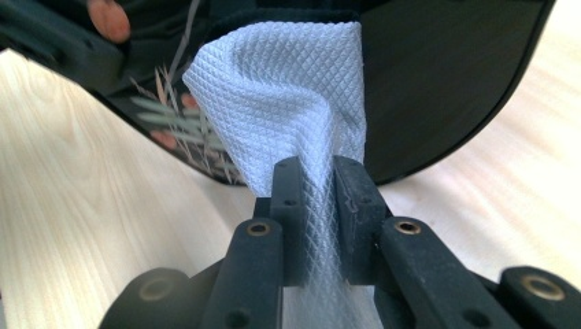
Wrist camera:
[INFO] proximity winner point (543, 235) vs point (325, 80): point (325, 80)
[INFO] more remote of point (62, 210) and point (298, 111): point (62, 210)
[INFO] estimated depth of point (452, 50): 4.2 inches
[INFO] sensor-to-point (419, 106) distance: 5.1 inches
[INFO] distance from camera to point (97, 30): 4.4 inches
